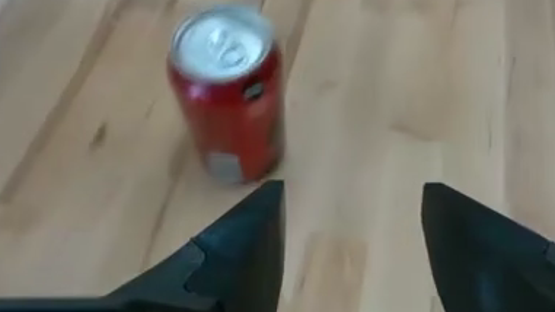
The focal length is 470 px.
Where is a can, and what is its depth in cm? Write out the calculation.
Position in the image: (225, 56)
Endpoints: (182, 111), (282, 78)
Size in the image = √((282 − 182)² + (111 − 78)²) = 105 px
Real size ≈ 5.9 cm
Distance from the camera = focal length × real size ÷ size in the image = 470 × 5.9 ÷ 105 = 26.4 cm
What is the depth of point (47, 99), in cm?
37.7
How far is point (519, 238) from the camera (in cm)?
7.5
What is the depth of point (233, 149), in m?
0.291
